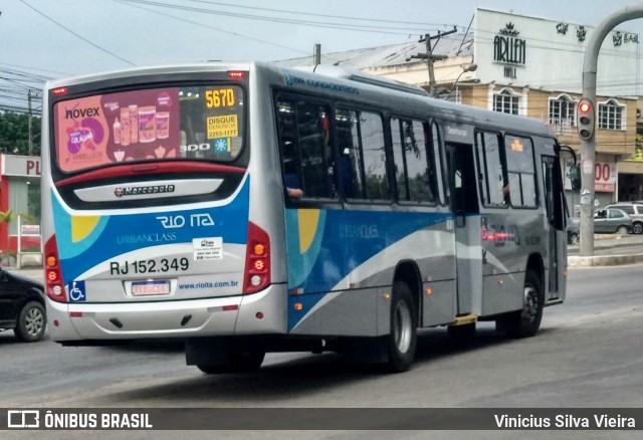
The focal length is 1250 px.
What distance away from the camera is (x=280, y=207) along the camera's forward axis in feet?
36.8

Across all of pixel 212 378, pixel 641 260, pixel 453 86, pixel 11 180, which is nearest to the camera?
pixel 212 378

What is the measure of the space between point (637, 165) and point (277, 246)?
70.9 metres

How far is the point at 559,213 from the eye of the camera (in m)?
18.9

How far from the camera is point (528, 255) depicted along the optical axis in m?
17.6

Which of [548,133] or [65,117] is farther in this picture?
[548,133]

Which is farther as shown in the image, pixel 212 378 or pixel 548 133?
pixel 548 133

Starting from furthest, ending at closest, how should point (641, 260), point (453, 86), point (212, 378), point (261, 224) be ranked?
point (453, 86) → point (641, 260) → point (212, 378) → point (261, 224)

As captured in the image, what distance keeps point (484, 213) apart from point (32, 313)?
7265 millimetres

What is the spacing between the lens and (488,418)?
9.96m

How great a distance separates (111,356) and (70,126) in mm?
5387

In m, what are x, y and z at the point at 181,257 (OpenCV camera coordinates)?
(-1.25, 0.34, 11.19)

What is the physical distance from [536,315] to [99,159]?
823 cm

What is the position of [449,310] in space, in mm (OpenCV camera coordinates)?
(1527, 1084, 14891)

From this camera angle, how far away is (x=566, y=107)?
7294cm

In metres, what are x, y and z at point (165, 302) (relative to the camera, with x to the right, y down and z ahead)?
(-1.40, 0.74, 11.21)

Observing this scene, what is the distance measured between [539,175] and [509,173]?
3.93 ft

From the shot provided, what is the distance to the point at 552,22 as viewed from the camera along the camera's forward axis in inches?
2810

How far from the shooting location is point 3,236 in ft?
163

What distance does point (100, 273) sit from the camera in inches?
452

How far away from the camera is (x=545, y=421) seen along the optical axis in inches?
387

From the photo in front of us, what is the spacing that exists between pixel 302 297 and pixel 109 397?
2281 mm

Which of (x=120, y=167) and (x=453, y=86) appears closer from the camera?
(x=120, y=167)
